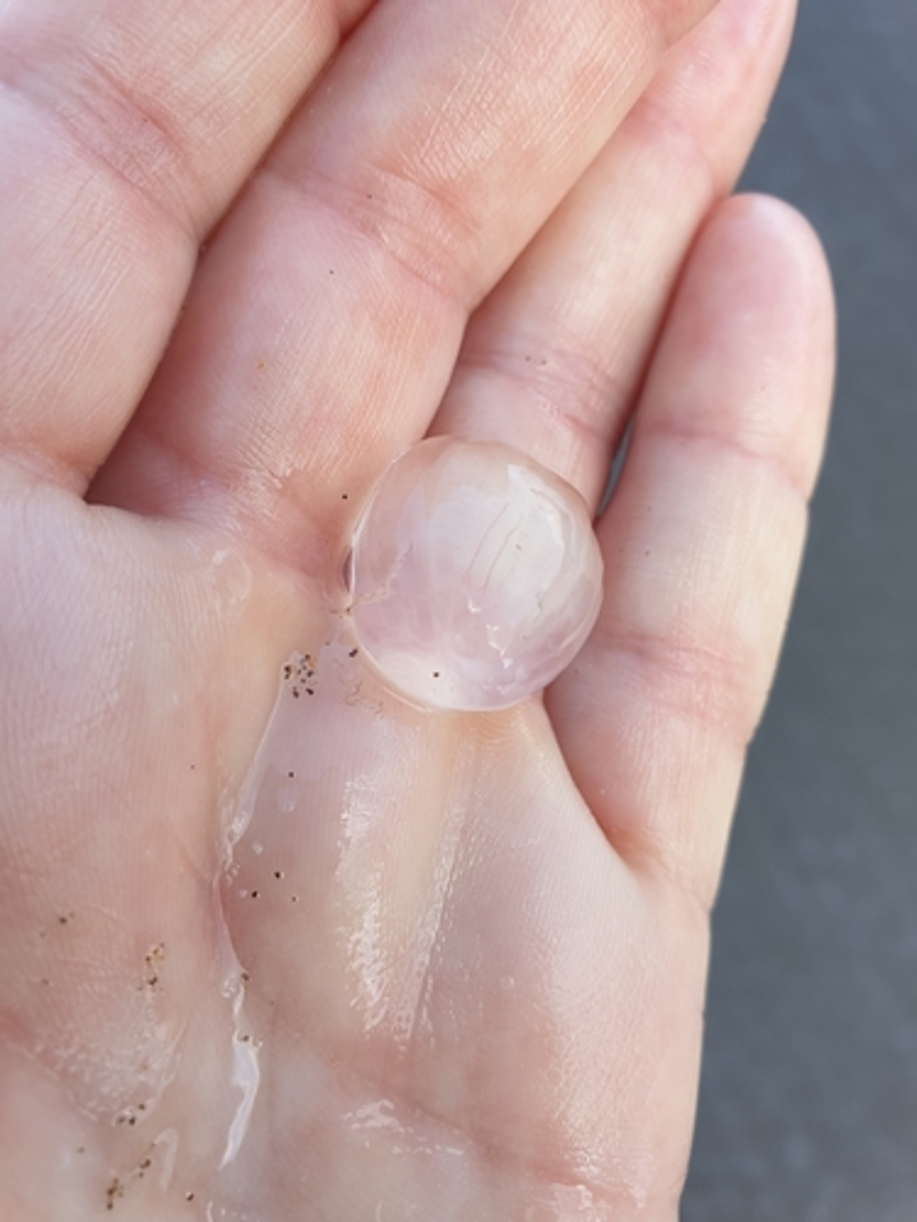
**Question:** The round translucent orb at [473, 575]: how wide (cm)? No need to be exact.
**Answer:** 2 centimetres.

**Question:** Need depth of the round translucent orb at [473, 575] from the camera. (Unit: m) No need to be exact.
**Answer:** 0.15 metres.

